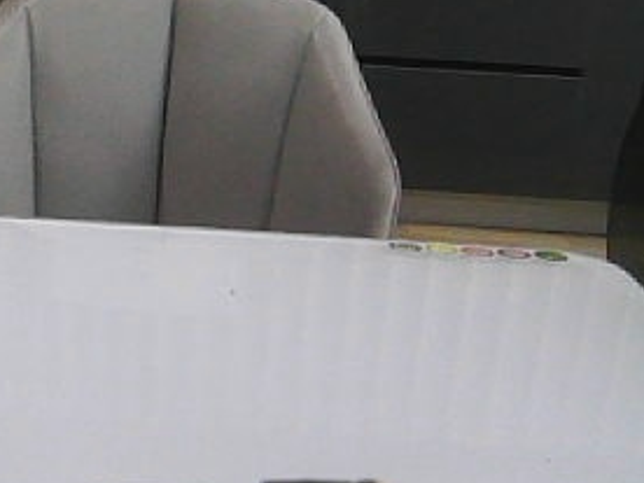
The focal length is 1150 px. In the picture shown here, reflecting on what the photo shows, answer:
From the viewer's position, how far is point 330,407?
24.30 inches

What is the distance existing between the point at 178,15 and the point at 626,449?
2.354 feet

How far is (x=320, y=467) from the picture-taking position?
55.4cm

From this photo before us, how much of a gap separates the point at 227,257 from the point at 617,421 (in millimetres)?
306

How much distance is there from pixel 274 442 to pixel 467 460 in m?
0.096

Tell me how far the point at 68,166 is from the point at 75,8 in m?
0.160

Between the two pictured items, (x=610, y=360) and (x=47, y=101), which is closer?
(x=610, y=360)

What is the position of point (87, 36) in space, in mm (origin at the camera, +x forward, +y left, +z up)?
(1140, 235, 206)

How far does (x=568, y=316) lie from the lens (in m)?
0.777

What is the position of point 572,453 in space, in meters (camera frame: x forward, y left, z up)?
(0.597, -0.126, -0.108)

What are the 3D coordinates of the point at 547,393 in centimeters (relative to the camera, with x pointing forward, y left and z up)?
(66.4, -12.6, -8.6)

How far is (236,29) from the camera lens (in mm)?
1144

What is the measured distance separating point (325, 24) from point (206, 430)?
2.120 ft

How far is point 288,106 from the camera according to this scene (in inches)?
44.15

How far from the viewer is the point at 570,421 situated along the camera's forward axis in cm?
63.2

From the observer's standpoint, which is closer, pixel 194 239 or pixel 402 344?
pixel 402 344

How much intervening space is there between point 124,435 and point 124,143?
2.059ft

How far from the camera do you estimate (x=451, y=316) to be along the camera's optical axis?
75.8cm

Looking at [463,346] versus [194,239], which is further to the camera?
[194,239]

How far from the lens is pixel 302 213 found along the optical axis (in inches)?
43.19

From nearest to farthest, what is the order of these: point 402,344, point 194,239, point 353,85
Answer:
point 402,344 → point 194,239 → point 353,85

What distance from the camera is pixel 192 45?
1.155 metres

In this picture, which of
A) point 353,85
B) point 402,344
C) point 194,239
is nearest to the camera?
point 402,344
